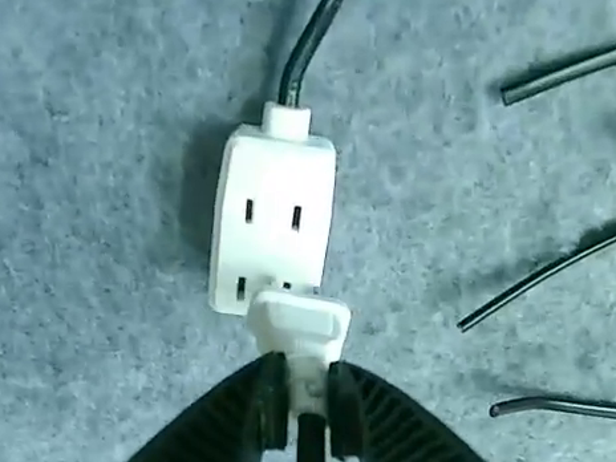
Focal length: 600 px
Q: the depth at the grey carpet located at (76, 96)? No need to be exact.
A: about 0.16 metres
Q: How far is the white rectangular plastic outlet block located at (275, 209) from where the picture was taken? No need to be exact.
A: about 0.15 metres
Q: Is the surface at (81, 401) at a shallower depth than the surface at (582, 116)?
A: no
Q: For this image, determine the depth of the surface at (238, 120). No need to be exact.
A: about 0.16 metres
